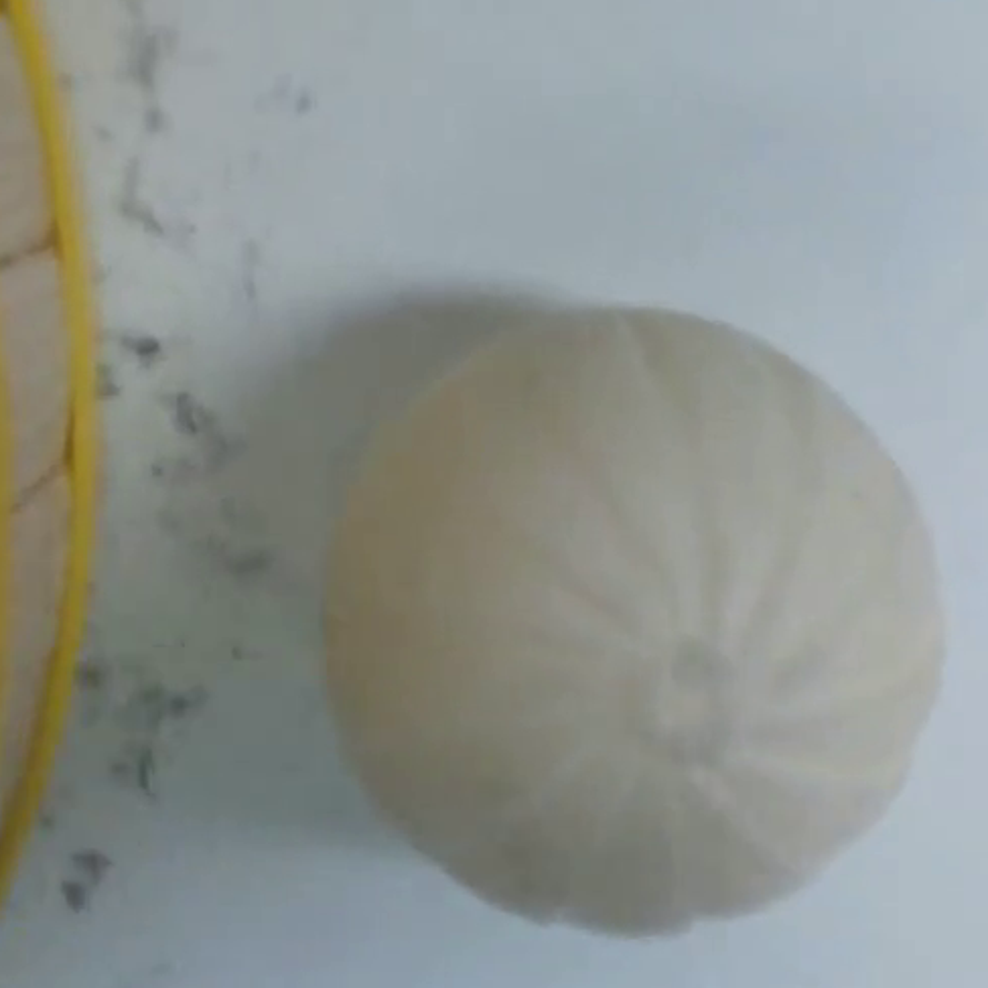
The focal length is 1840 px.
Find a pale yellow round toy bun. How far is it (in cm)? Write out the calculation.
Position in the image: (631, 560)
Edges: (424, 391), (832, 857)
Apparent span = √((832 - 424)² + (857 - 391)²) = 619 px
Physical span ≈ 5.0 cm
Distance from the camera = focal length · physical span / apparent span = 1840 · 5.0 / 619 = 14.9 cm
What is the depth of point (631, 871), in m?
0.145
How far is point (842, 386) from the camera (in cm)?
16.9
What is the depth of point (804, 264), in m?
0.166
